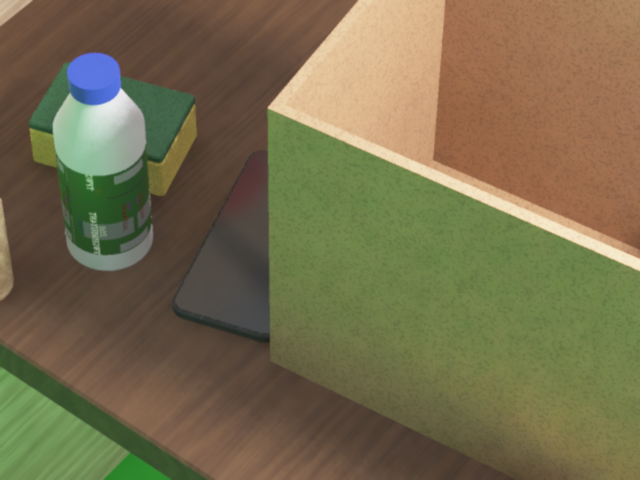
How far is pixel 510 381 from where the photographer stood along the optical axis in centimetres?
116.7

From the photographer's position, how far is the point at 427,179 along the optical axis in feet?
3.561

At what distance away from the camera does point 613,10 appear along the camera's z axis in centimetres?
121.1

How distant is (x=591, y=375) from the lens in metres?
1.124

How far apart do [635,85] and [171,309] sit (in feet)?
1.030

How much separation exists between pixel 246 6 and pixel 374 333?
1.191 ft

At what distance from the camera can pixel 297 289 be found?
121.6 cm

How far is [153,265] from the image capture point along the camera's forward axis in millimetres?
1330

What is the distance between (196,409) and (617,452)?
257 millimetres

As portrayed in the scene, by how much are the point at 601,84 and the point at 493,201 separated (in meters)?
0.212

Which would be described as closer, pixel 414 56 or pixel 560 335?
pixel 560 335

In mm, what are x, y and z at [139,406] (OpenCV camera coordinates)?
(-107, 99, 1260)

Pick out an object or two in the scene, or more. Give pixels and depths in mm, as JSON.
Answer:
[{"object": "bottle", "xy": [102, 167], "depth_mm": 1255}]

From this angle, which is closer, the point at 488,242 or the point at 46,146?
the point at 488,242

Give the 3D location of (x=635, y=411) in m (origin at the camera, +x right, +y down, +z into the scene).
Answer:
(0.168, 0.091, 1.125)

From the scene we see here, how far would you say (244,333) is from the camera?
1289 mm

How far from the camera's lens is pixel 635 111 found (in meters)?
1.257

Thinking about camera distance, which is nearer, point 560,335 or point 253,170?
point 560,335
